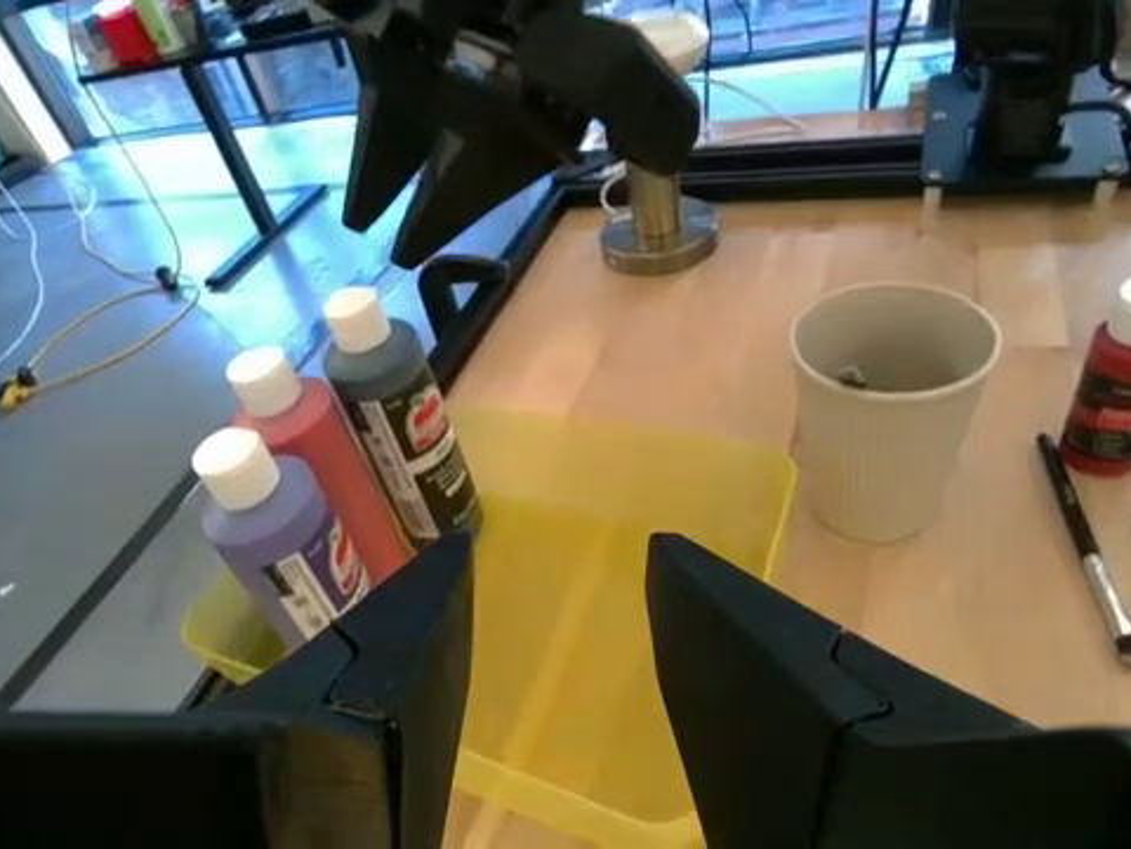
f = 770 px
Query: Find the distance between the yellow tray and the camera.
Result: 42.9 centimetres
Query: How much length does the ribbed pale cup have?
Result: 12.2 centimetres
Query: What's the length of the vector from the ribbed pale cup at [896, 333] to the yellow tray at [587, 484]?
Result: 17.2 centimetres
